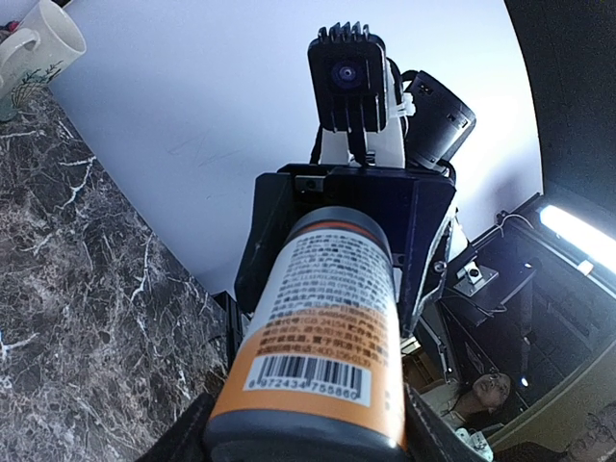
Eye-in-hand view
the point at (438, 442) distance to camera ... 6.1 cm.
lens-to-cream mug at (38, 43) distance ... 23.2 cm.
viewer distance to the bottle at (327, 319) ... 8.4 cm.
the point at (512, 278) z distance from camera ... 73.5 cm.
far object the point at (189, 424) vs the point at (520, 253) ... The point at (520, 253).
the point at (117, 117) camera distance ... 52.8 cm.
sensor-to-point at (306, 33) distance ... 53.7 cm.
